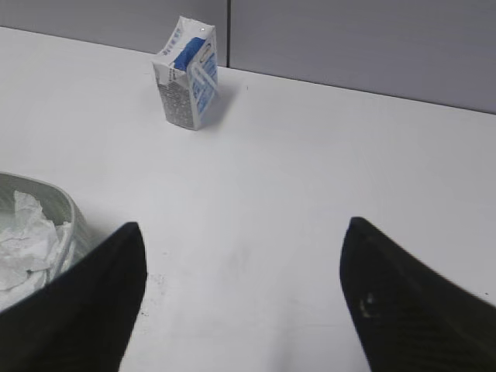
**Measure longest side of the white-and-blue carton near <188, 75>.
A. 66 mm
B. 350 mm
C. 201 mm
D. 115 mm**
D

